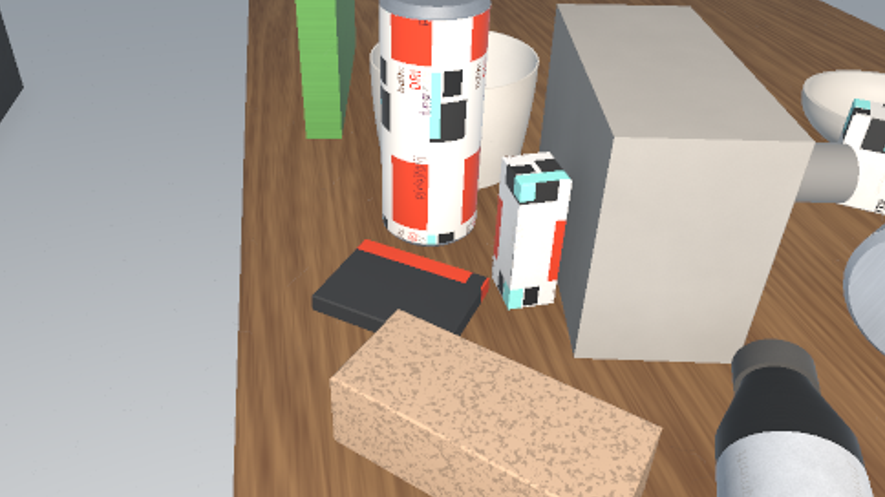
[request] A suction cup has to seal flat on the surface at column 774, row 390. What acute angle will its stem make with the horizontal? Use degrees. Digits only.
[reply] 60
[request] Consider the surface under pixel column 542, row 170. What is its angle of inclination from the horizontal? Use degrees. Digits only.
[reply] 0
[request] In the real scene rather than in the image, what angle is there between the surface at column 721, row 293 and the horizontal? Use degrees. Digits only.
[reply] 90
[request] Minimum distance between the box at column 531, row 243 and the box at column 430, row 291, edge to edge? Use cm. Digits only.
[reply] 0.5
